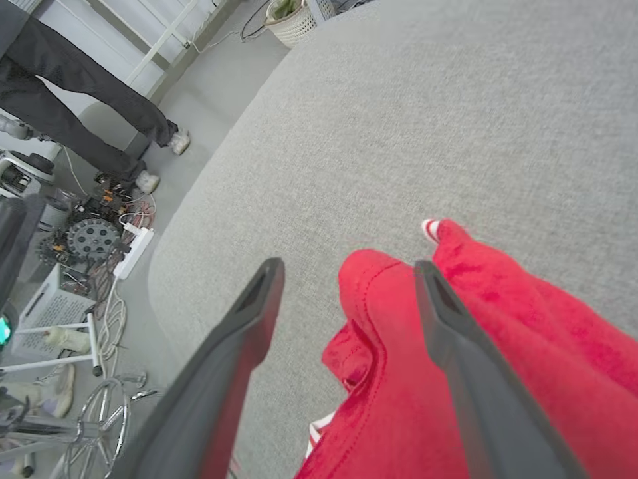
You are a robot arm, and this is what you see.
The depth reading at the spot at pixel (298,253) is 27.1 centimeters.
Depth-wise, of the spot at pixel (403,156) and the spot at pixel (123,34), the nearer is the spot at pixel (403,156).
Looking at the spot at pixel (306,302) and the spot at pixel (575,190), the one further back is the spot at pixel (306,302).
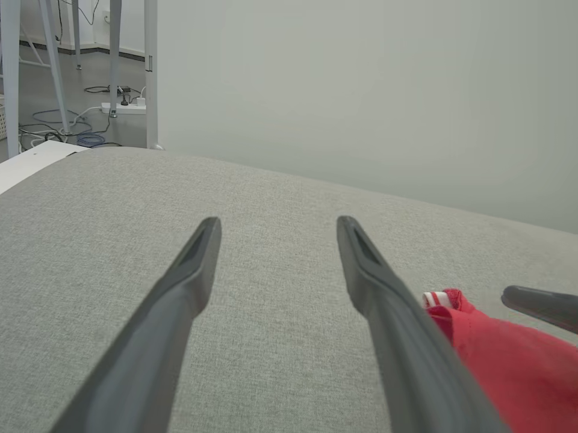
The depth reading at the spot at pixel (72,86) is 171.7 centimeters.
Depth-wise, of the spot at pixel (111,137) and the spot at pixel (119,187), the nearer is the spot at pixel (119,187).
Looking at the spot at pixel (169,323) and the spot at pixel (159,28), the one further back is the spot at pixel (159,28).
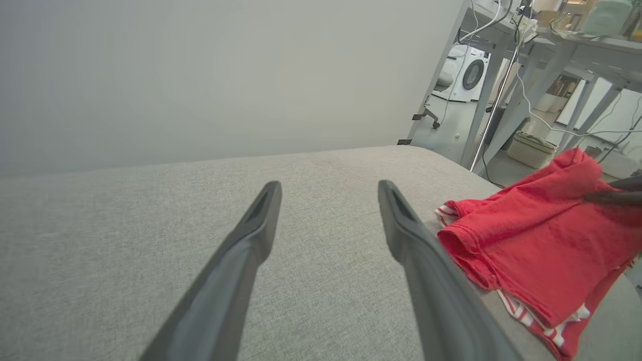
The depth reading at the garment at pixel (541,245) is 27.2 centimeters.
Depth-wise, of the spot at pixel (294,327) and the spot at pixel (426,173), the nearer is the spot at pixel (294,327).
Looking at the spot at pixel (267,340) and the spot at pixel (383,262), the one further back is the spot at pixel (383,262).
